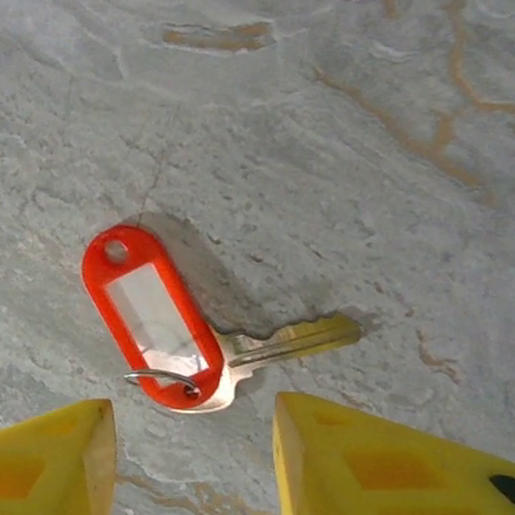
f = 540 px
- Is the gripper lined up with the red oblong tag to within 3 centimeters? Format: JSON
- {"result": true}
